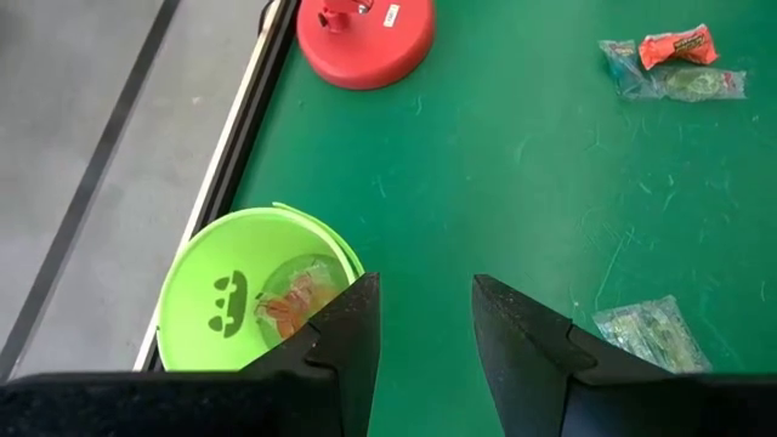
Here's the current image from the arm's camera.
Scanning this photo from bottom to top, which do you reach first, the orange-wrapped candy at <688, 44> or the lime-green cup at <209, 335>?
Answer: the lime-green cup
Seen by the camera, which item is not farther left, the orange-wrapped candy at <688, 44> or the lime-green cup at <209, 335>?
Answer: the orange-wrapped candy
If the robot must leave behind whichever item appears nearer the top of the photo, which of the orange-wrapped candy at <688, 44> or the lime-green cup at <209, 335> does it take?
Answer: the lime-green cup
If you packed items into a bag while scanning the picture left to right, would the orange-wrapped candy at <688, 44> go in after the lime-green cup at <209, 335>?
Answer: yes
